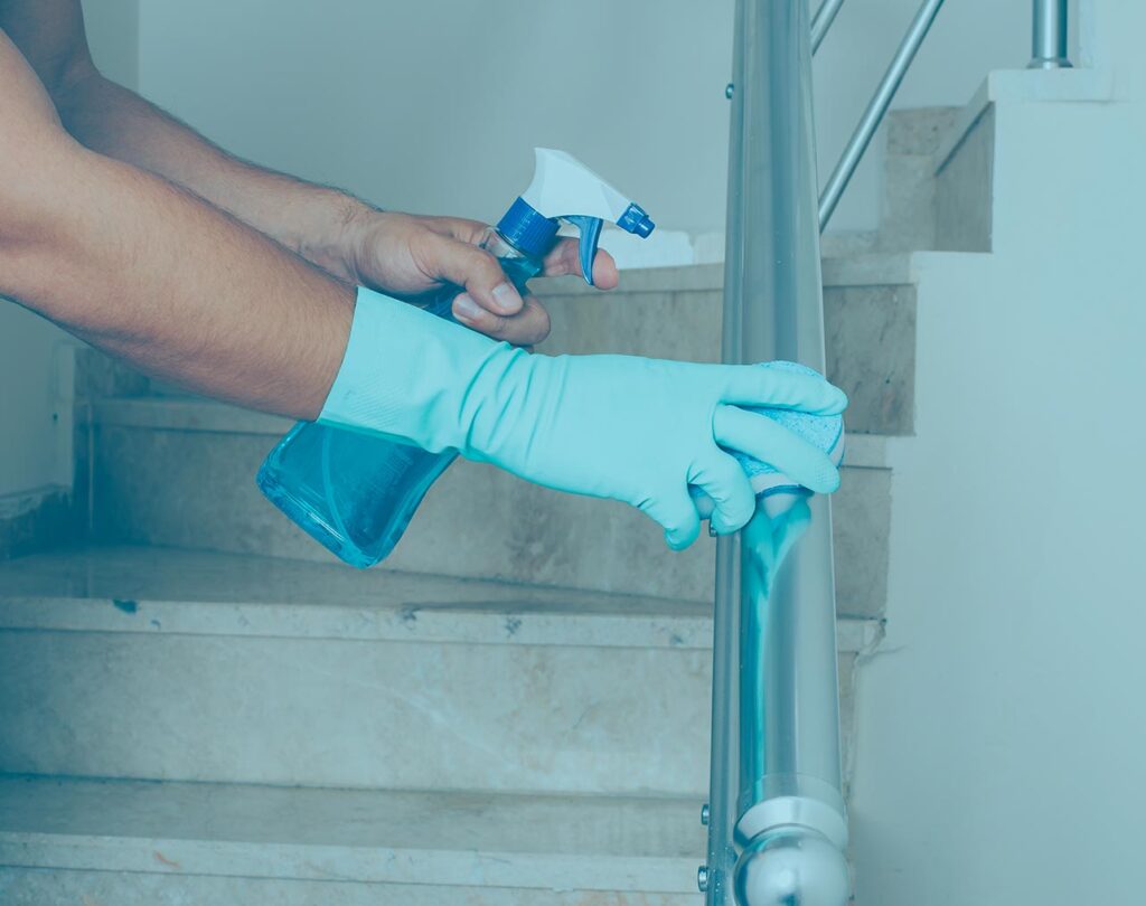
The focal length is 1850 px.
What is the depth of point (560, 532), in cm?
159.1
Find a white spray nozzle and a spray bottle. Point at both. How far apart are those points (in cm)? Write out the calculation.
White spray nozzle: at (569, 205), depth ≈ 100.6 cm
Spray bottle: at (394, 471), depth ≈ 110.9 cm
Offset in the image plane ≈ 17.9 cm
Depth offset = 110.9 - 100.6 = 10.3 cm
Straight-line distance = √(offset in the image plane² + depth offset²) = √(17.9² + 10.3²) = 20.7 cm
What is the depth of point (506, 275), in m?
1.077
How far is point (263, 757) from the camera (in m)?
1.438
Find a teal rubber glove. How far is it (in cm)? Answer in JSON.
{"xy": [580, 417], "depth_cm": 93.7}
